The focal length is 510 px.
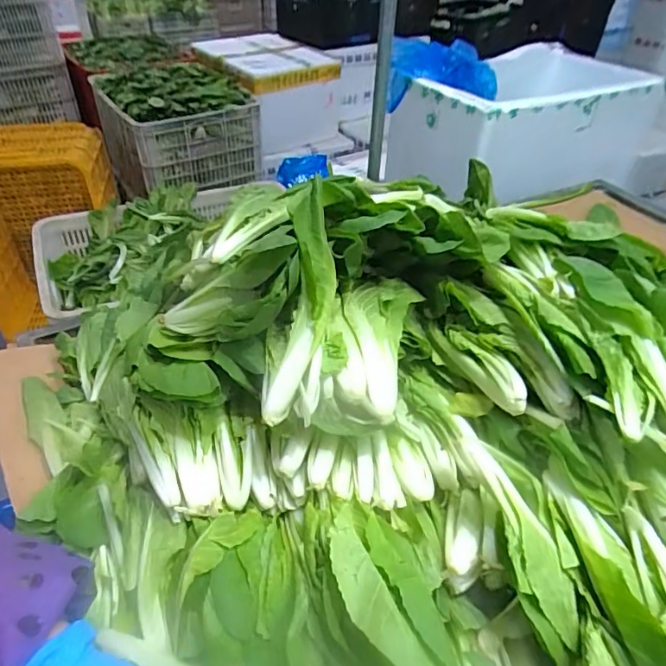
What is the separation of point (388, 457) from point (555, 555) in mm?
139

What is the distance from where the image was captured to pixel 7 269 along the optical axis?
141.9cm

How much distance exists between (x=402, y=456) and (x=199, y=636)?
0.210m

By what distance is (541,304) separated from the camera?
422 mm

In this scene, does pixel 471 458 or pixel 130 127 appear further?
pixel 130 127

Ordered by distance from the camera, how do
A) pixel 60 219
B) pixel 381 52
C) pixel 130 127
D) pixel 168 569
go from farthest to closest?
1. pixel 130 127
2. pixel 60 219
3. pixel 381 52
4. pixel 168 569

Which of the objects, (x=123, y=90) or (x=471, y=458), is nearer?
(x=471, y=458)

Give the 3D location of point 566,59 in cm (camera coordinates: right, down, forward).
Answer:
(55.7, -65.4, 130.8)

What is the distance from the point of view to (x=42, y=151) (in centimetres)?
131.1

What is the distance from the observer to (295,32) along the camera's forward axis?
1.886 m

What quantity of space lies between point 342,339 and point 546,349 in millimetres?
156

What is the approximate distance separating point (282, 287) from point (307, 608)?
244 mm

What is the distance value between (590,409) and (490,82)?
110.6 centimetres

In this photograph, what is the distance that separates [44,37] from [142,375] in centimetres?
159.5

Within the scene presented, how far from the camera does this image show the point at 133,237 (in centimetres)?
106.6

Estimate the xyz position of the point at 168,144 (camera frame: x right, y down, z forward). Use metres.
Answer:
(-0.453, -0.512, 1.394)

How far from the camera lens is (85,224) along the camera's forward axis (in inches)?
43.71

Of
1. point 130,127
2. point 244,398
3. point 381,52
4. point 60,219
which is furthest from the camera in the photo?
point 130,127

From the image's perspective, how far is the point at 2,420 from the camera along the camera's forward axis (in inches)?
20.48

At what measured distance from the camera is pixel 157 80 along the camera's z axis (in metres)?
1.504

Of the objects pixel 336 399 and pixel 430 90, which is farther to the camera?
pixel 430 90

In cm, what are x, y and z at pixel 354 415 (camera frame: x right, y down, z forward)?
(1.7, 6.9, 41.1)

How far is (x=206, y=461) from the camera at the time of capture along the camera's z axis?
41.8 centimetres
